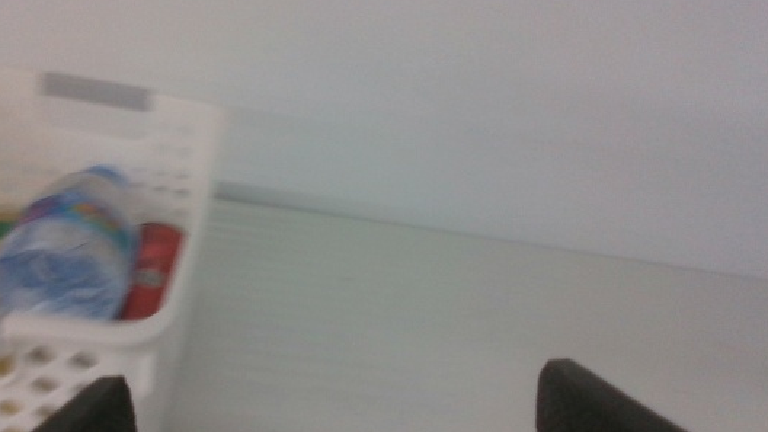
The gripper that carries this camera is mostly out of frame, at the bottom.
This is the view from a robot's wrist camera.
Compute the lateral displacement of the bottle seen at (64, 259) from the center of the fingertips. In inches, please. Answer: 5.7 inches left to line up with the bottle seen at (64, 259).
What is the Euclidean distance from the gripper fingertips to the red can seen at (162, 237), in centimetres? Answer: The fingertips are 35.4 centimetres from the red can seen at (162, 237).
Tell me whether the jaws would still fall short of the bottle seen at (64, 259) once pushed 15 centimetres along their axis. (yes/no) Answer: Yes
